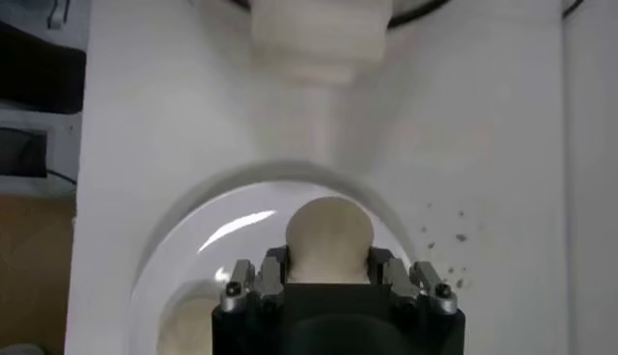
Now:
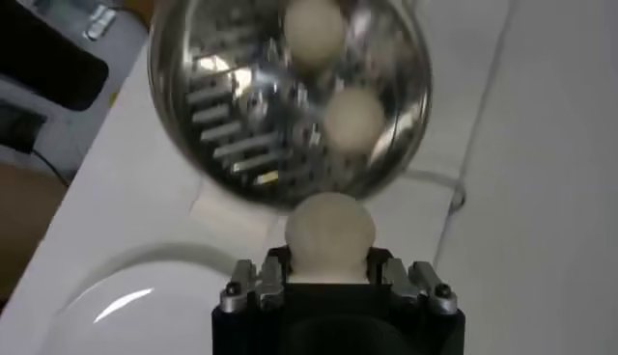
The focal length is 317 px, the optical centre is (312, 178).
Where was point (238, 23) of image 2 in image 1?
out of view
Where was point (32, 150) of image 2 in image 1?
[47, 171]
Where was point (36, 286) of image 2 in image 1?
[89, 277]
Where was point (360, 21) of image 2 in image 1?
out of view
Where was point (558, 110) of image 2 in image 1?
out of view
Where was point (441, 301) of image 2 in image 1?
on the gripper
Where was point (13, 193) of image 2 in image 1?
[51, 228]
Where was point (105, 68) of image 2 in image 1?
[83, 57]
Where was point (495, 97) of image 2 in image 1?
out of view
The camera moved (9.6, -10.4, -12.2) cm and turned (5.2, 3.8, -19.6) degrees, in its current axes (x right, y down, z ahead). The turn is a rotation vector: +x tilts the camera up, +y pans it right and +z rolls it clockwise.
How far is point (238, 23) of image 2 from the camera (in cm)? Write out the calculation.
In image 1: out of view, so can't triangulate
Depth ≈ 38.4 cm
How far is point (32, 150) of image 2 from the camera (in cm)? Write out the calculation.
In image 1: (47, 171)
Lens distortion: small
Without the rotation = (47, 171) rotated by (-5.2, -3.8, 19.6) degrees = (27, 103)
Parallax in y = 103 - 150 = -47 px
Pixels from centre = 103 - 178 = -75 px
Depth = (focal length * move down - pixels from centre * move ahead) / parallax = (317 * (-10.4) - (-75) * (-12.2)) / (-47) = (-3296.8 - 915) / (-47) = -4211.8 / (-47) = 89.6 cm
